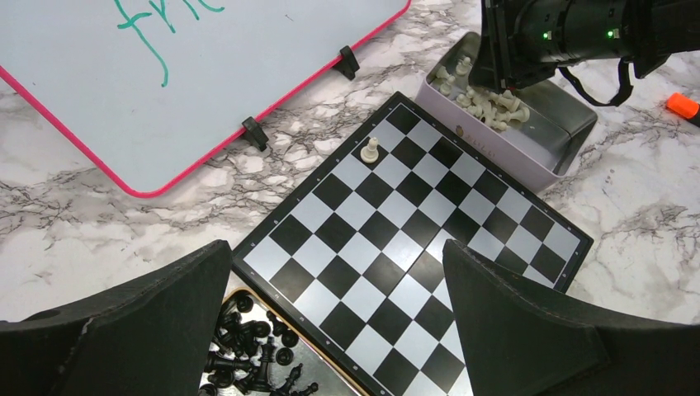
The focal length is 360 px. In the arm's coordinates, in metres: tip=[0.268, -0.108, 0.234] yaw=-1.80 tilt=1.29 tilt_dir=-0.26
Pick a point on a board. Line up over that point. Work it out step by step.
Board: at (147, 76)
Spot straight below the gripper: (319, 309)
Offset right in the image ≈ -0.162 m
Offset up in the image ≈ 0.186 m
Image right, in the arm's axes = (cos(yaw), sin(yaw)) = (cos(-1.80), sin(-1.80)) = (-0.227, -0.974)
Image up, in the arm's axes = (-sin(yaw), cos(yaw)) = (0.974, -0.227)
Move = offset right × image right + offset up × image up = -0.162 × (-0.227, -0.974) + 0.186 × (0.974, -0.227) = (0.218, 0.116) m
Target = tip + move = (0.268, -0.108) + (0.218, 0.116) = (0.486, 0.008) m
Distance to move = √(0.218² + 0.116²) = 0.247 m
Lined up already (within 0.02 m)? 0.247 ≥ 0.02, so no
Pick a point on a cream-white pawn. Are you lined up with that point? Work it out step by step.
Cream-white pawn: at (368, 153)
Spot straight below the gripper: (319, 309)
Offset right in the image ≈ 0.047 m
Offset up in the image ≈ 0.163 m
Image right, in the arm's axes = (cos(yaw), sin(yaw)) = (cos(-1.80), sin(-1.80)) = (-0.227, -0.974)
Image up, in the arm's axes = (-sin(yaw), cos(yaw)) = (0.974, -0.227)
Move = offset right × image right + offset up × image up = 0.047 × (-0.227, -0.974) + 0.163 × (0.974, -0.227) = (0.148, -0.083) m
Target = tip + move = (0.268, -0.108) + (0.148, -0.083) = (0.416, -0.191) m
Distance to move = √(0.148² + (-0.083)²) = 0.170 m
Lined up (within 0.02 m)? 0.170 ≥ 0.02, so no
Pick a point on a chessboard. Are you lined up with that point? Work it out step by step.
Chessboard: at (338, 259)
Spot straight below the gripper: (319, 309)
Offset right in the image ≈ 0.017 m
Offset up in the image ≈ 0.048 m
Image right, in the arm's axes = (cos(yaw), sin(yaw)) = (cos(-1.80), sin(-1.80)) = (-0.227, -0.974)
Image up, in the arm's axes = (-sin(yaw), cos(yaw)) = (0.974, -0.227)
Move = offset right × image right + offset up × image up = 0.017 × (-0.227, -0.974) + 0.048 × (0.974, -0.227) = (0.043, -0.027) m
Target = tip + move = (0.268, -0.108) + (0.043, -0.027) = (0.311, -0.135) m
Distance to move = √(0.043² + (-0.027)²) = 0.051 m
Lined up (within 0.02 m)? 0.051 ≥ 0.02, so no
